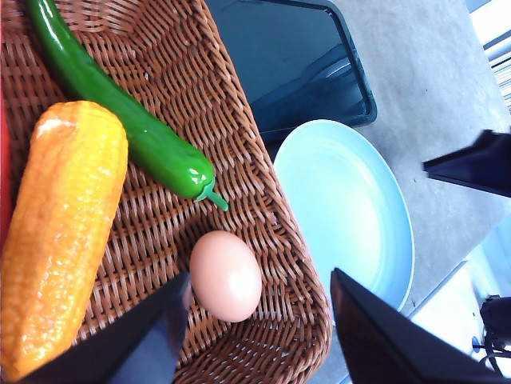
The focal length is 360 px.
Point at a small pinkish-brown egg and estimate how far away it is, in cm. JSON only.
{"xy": [226, 275], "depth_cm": 22.0}
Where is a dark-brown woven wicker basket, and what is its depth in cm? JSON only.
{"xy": [271, 223], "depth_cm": 24.8}
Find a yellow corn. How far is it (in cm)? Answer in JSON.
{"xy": [60, 232], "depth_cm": 16.8}
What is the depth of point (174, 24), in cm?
25.5
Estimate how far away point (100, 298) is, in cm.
21.0
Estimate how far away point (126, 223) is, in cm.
23.0
